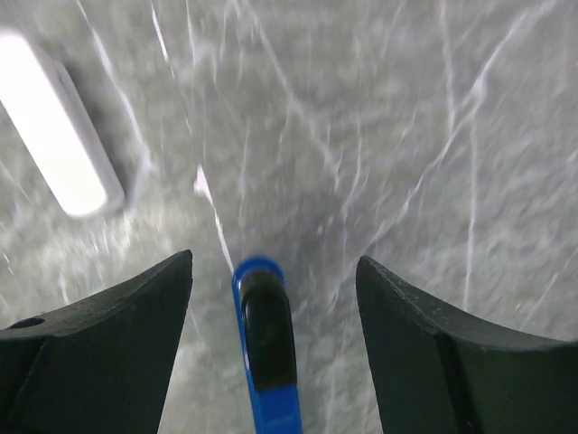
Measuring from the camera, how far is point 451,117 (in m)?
0.279

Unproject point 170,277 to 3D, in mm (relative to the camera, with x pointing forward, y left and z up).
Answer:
(123, 41, -20)

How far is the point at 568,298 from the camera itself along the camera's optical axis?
0.296 metres

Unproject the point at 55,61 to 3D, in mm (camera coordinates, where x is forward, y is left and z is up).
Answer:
(222, 148, 100)

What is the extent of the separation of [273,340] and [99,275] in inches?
5.05

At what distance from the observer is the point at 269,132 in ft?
0.837

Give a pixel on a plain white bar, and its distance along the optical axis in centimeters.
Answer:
(54, 127), 19.3 centimeters

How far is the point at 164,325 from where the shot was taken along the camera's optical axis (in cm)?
11.9

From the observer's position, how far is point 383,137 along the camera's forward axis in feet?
0.884

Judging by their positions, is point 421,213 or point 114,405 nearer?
point 114,405

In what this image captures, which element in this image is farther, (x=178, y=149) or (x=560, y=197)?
(x=560, y=197)

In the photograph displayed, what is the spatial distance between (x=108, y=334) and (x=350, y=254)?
0.667ft

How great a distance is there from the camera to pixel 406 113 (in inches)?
10.74

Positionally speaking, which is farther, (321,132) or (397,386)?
(321,132)

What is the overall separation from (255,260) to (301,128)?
0.333ft

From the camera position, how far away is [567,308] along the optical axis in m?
0.296

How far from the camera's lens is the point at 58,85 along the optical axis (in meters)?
0.196

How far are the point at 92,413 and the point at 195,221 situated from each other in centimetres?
17.4
